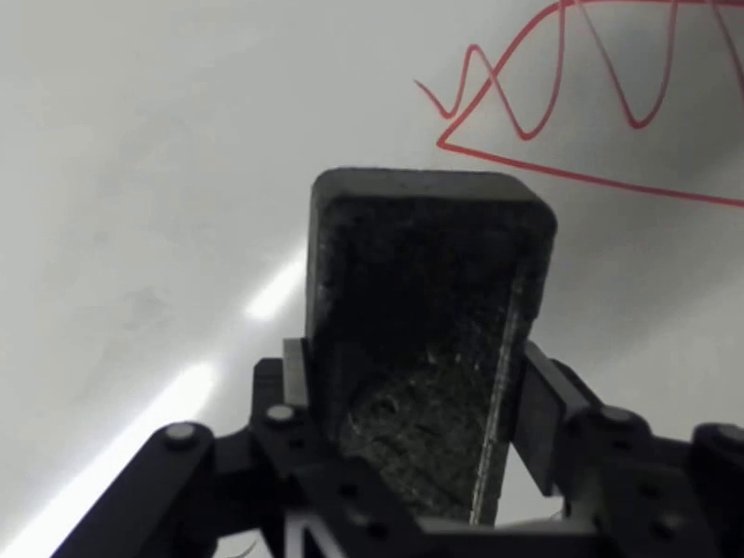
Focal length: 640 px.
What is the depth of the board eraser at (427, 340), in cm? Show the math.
True size ≈ 4.9 cm
Edges: (306, 324), (521, 353)
Size in pixels = √((521 - 306)² + (353 - 324)²) = 217 px
Distance from the camera = focal length × true size / size in pixels = 640 × 4.9 / 217 = 14.5 cm
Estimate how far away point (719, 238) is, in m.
0.212
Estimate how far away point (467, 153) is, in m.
0.225
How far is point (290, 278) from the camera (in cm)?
25.8
